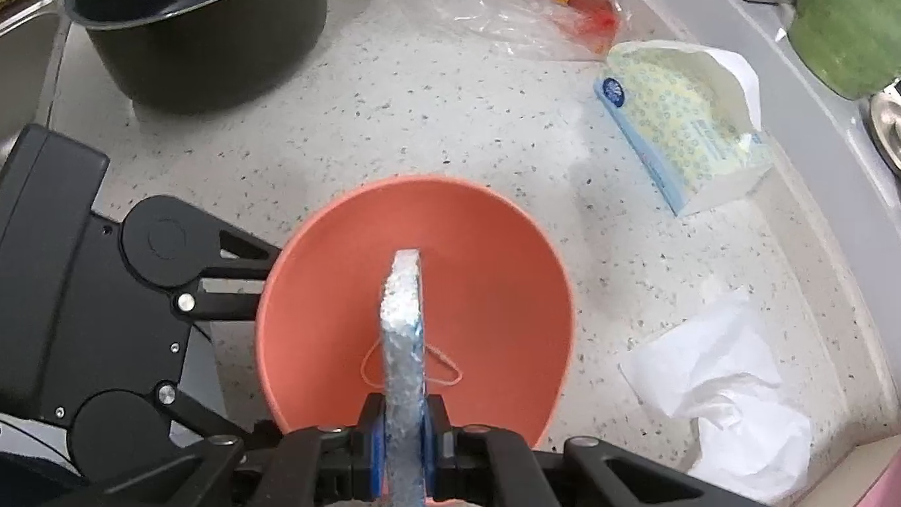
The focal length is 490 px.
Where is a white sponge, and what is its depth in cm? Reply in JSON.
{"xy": [402, 337], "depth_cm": 11.8}
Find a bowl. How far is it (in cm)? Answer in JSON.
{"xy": [487, 284], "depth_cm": 23.7}
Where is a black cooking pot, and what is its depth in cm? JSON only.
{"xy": [203, 6], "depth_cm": 23.6}
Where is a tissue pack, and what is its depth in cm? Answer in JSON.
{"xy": [679, 125], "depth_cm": 28.3}
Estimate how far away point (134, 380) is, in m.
0.166
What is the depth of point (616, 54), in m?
0.315
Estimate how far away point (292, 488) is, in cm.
7.2
